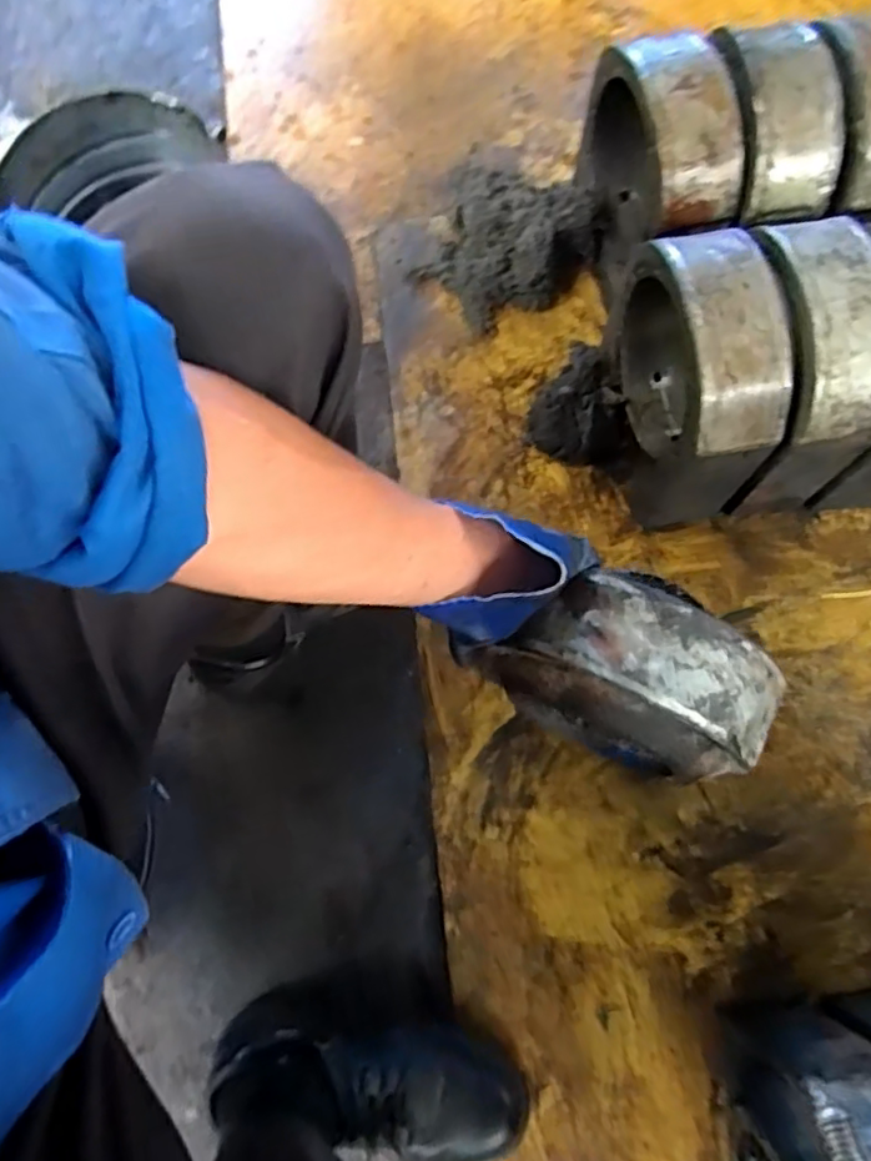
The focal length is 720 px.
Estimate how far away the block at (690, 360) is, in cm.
71.3
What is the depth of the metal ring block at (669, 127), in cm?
79.2
